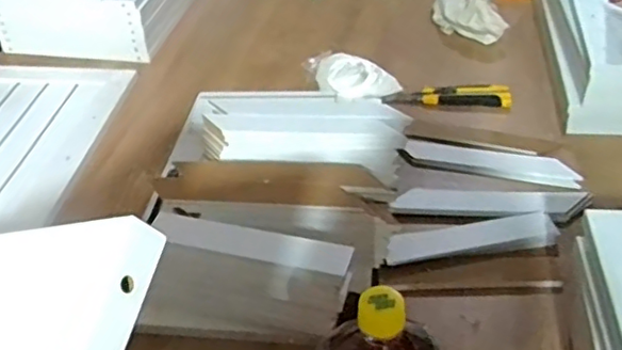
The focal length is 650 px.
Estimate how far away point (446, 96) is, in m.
0.94
